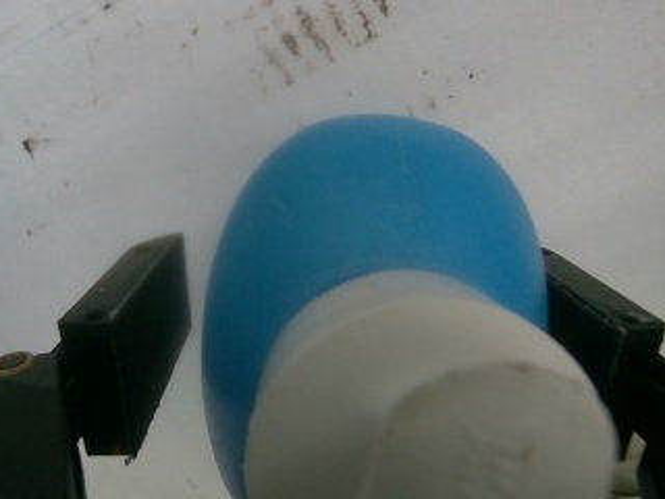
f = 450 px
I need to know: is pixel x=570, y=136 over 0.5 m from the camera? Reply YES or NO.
NO
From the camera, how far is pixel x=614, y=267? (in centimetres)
Approximately 23.8 cm
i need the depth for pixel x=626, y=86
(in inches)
Approximately 8.8 in
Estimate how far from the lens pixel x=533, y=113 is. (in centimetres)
Approximately 22.1 cm
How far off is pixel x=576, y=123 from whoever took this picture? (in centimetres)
Approximately 22.4 cm
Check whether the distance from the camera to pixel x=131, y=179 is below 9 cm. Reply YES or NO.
NO
